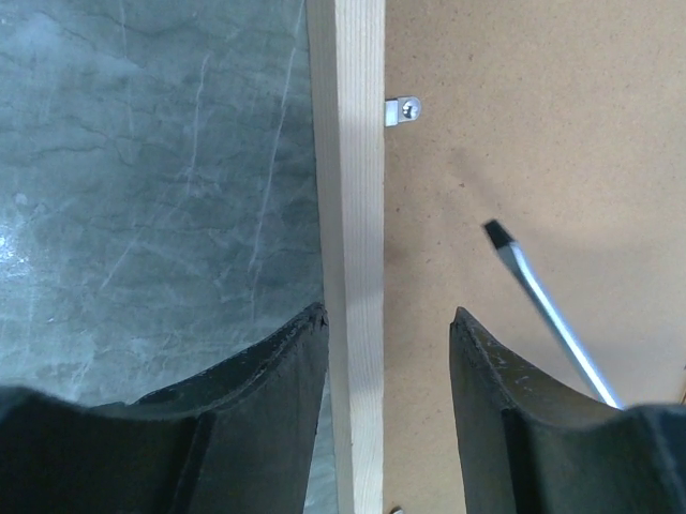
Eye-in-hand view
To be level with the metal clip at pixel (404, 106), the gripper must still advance 1.8 in.
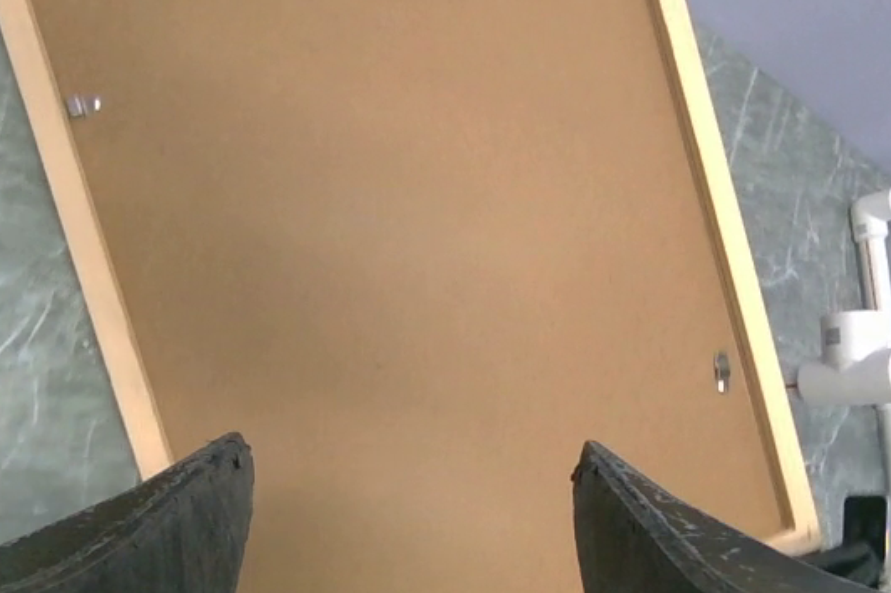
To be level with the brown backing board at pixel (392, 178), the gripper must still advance 8.9 in.
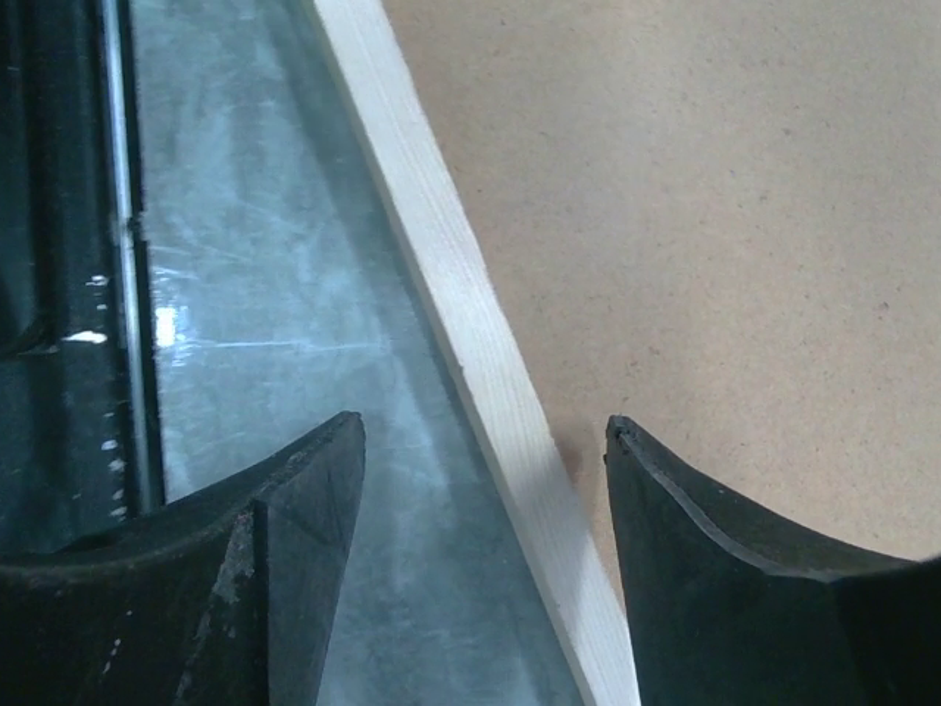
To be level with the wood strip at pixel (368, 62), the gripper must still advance 2.5 in.
